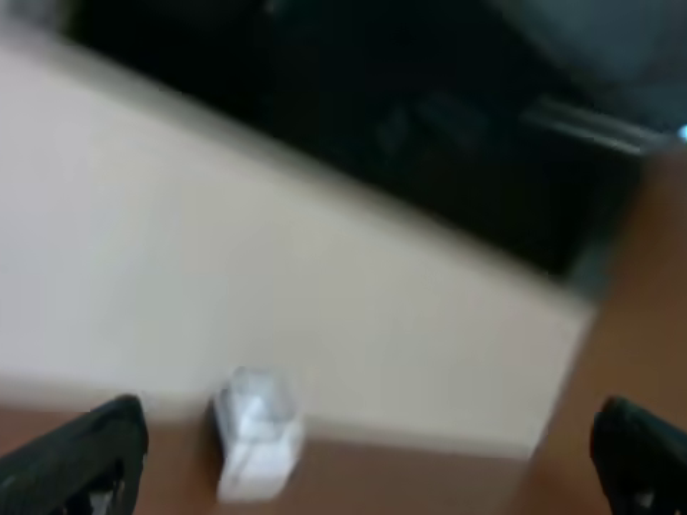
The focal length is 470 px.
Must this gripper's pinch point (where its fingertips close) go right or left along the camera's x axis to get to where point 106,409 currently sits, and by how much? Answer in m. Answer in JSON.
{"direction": "left", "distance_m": 0.047}

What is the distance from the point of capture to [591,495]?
93.6cm

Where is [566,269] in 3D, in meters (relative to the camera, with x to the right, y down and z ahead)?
(0.496, 0.027, 1.007)

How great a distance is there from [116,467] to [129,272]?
0.550 meters

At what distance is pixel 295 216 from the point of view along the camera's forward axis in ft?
2.214

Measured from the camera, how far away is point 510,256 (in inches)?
35.95

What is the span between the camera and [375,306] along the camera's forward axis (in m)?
0.772

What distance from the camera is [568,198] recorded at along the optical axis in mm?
971

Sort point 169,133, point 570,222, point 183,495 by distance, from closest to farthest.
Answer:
point 183,495 → point 169,133 → point 570,222

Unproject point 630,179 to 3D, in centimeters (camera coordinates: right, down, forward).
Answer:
(67.5, -18.3, 105.3)

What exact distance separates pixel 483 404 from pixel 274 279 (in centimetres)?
54.8

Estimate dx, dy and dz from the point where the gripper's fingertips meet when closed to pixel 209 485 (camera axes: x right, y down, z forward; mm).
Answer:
(-153, 221, 429)

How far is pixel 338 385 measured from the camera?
773mm

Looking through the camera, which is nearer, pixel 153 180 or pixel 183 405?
pixel 153 180

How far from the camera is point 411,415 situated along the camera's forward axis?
0.865 m

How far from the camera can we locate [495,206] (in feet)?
2.882

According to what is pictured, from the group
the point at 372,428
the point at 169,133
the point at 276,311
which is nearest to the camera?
the point at 169,133

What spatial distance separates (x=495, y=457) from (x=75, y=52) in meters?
1.009

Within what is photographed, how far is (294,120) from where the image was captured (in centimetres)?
66.8

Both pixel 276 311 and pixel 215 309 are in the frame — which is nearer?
pixel 215 309

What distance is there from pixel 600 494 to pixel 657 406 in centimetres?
21.7

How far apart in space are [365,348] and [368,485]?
212 millimetres

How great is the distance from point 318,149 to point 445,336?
418mm

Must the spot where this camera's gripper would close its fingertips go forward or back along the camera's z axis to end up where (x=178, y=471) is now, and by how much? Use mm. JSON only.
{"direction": "forward", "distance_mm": 433}

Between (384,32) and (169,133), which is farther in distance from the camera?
(384,32)

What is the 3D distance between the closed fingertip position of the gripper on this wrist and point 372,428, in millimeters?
782

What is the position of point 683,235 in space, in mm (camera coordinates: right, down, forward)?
(724, -47, 945)
